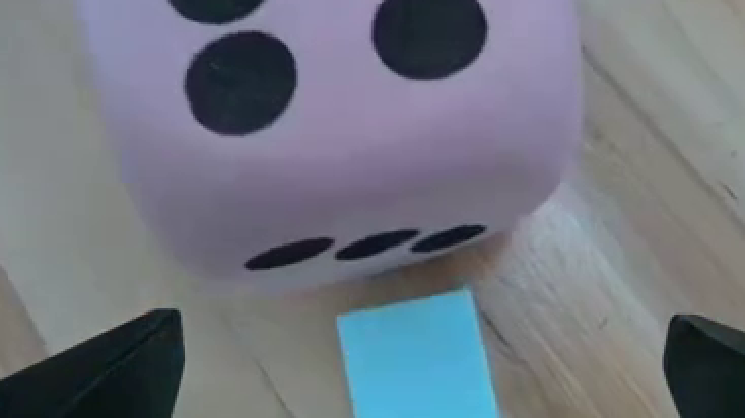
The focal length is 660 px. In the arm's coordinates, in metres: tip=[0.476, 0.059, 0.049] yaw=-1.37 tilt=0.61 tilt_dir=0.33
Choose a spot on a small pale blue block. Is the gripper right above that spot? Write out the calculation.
Small pale blue block: at (427, 412)
Where the gripper would land: (433, 354)
Error right in the image ≈ -0.002 m
Error up in the image ≈ -0.013 m
Image right, in the arm's axes = (cos(yaw), sin(yaw)) = (cos(-1.37), sin(-1.37)) = (0.199, -0.980)
Image up, in the arm's axes = (-sin(yaw), cos(yaw)) = (0.980, 0.199)
Move = error right × image right + error up × image up = -0.002 × (0.199, -0.980) + (-0.013) × (0.980, 0.199) = (-0.013, -0.001) m
Goal = tip + move = (0.476, 0.059) + (-0.013, -0.001) = (0.463, 0.058) m
Length of the move = √((-0.013)² + (-0.001)²) = 0.013 m
Lined up (within 0.02 m)? 0.013 < 0.02, so yes
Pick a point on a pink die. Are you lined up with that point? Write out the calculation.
Pink die: at (327, 1)
Where the gripper would land: (433, 354)
Error right in the image ≈ -0.015 m
Error up in the image ≈ 0.049 m
Image right, in the arm's axes = (cos(yaw), sin(yaw)) = (cos(-1.37), sin(-1.37)) = (0.199, -0.980)
Image up, in the arm's axes = (-sin(yaw), cos(yaw)) = (0.980, 0.199)
Move = error right × image right + error up × image up = -0.015 × (0.199, -0.980) + 0.049 × (0.980, 0.199) = (0.045, 0.024) m
Goal = tip + move = (0.476, 0.059) + (0.045, 0.024) = (0.521, 0.083) m
Length of the move = √(0.045² + 0.024²) = 0.051 m
Lined up (within 0.02 m)? 0.051 ≥ 0.02, so no
